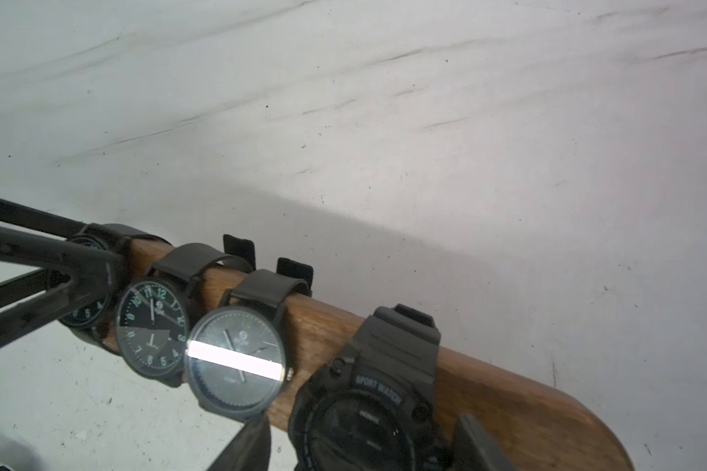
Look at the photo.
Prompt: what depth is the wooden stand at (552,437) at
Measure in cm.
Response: approximately 10.2 cm

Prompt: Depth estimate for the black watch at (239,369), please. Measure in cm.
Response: approximately 12.0 cm

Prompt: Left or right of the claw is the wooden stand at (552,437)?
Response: right

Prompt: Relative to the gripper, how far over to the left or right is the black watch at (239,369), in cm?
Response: left by 4.6 cm

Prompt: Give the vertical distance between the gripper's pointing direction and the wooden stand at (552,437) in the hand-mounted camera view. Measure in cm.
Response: down by 0.8 cm

